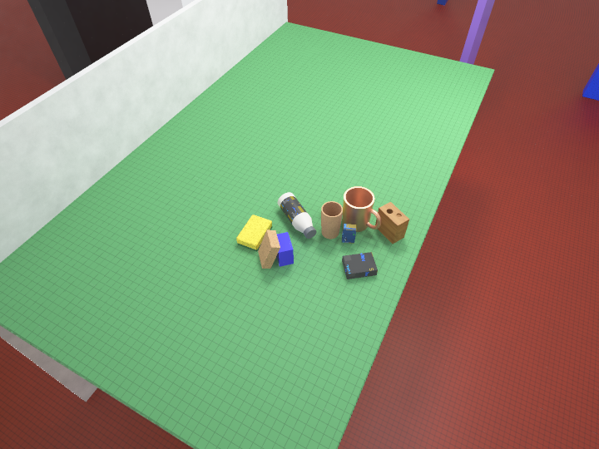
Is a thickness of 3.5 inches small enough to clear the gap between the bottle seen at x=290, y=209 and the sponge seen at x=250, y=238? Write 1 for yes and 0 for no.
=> 0
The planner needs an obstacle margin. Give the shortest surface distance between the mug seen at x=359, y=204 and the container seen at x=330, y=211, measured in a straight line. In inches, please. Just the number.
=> 0.5
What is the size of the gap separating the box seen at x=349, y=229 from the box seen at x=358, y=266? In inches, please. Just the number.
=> 1.8
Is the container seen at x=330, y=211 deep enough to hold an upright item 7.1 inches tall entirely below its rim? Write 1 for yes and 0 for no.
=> 0
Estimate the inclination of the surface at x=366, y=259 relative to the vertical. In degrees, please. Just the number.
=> 90
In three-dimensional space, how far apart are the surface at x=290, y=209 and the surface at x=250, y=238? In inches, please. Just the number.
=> 4.9
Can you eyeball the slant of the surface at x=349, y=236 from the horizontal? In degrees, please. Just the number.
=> 90
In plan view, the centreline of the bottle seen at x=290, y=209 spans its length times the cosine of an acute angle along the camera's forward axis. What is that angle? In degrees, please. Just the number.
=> 28
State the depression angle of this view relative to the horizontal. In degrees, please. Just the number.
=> 50
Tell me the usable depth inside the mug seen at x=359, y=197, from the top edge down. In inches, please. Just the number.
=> 3.4
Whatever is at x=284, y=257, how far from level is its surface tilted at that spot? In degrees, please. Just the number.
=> 90
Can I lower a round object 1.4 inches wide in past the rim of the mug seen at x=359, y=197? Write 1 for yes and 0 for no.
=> 1
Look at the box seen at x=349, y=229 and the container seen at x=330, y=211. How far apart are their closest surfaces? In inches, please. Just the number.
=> 0.3
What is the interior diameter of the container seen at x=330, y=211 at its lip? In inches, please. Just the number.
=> 1.8
